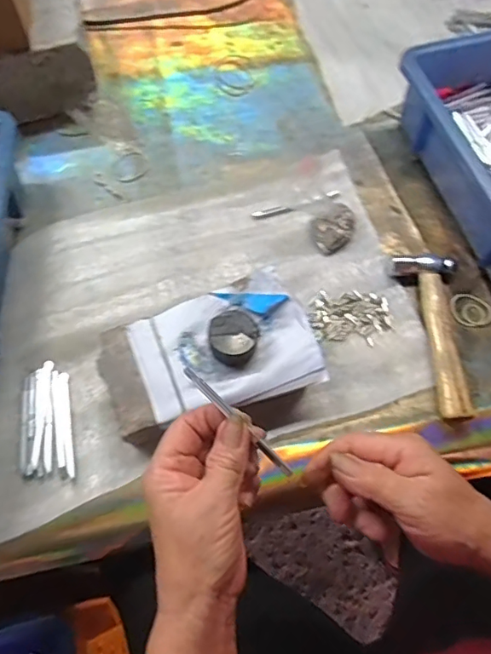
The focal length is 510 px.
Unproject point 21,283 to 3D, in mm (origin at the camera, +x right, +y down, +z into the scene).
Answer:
(-202, -39, 459)

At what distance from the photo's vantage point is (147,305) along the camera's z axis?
0.455 metres

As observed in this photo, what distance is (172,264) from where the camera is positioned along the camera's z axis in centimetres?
47.2

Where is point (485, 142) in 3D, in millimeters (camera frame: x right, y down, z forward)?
(244, -188, 536)

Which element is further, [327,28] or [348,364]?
[327,28]

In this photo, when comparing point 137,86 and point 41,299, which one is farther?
point 137,86

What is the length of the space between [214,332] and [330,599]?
2.109ft

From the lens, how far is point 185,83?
22.95 inches

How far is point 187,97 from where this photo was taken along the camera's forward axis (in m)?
0.573

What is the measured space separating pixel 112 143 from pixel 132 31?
0.180 metres

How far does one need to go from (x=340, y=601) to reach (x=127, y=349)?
0.654m

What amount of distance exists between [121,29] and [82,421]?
480 millimetres

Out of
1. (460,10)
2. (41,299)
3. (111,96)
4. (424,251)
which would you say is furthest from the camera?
(460,10)

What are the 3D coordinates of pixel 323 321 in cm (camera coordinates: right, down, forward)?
(7.0, -0.5, 46.5)

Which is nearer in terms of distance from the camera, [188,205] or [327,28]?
[188,205]

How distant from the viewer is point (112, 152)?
0.535m

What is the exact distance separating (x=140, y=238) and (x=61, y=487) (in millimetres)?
230

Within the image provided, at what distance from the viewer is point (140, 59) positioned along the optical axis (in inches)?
23.52

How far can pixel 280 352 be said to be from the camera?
1.329 feet

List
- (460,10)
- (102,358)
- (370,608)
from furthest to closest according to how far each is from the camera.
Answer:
1. (370,608)
2. (460,10)
3. (102,358)

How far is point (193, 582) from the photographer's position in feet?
0.856

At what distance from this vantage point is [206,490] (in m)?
0.276

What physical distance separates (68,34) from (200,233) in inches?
9.27
